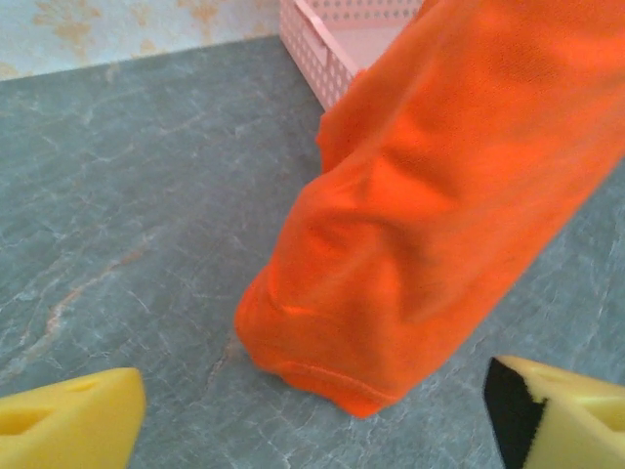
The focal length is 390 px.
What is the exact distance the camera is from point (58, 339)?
0.762ft

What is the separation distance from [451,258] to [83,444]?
0.385 feet

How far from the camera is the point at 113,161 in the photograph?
0.322m

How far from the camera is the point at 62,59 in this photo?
15.56 inches

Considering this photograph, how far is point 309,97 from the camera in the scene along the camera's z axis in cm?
40.8

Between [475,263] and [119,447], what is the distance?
12.4cm

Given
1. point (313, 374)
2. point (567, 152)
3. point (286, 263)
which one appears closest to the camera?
point (567, 152)

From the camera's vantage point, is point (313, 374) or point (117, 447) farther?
point (313, 374)

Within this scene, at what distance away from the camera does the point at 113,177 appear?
12.30 inches

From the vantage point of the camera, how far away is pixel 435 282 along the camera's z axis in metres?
0.143

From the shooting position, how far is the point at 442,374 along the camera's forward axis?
0.247 m

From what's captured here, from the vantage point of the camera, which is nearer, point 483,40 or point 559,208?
point 483,40

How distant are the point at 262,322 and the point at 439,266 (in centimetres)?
8.9

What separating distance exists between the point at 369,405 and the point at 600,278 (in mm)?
232

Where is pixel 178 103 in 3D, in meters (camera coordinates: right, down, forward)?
(-0.128, -0.131, 0.378)

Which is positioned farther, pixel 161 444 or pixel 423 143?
pixel 161 444

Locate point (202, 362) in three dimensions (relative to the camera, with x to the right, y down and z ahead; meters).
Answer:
(-0.064, 0.078, 0.234)

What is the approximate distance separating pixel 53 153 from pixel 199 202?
5.30 inches

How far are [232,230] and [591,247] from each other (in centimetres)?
30.4

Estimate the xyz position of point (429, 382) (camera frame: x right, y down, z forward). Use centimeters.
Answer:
(7.8, 9.5, 24.6)

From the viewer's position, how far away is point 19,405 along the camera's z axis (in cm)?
7.2

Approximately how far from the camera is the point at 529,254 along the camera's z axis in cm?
15.0

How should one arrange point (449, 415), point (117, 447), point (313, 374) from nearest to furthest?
point (117, 447), point (313, 374), point (449, 415)
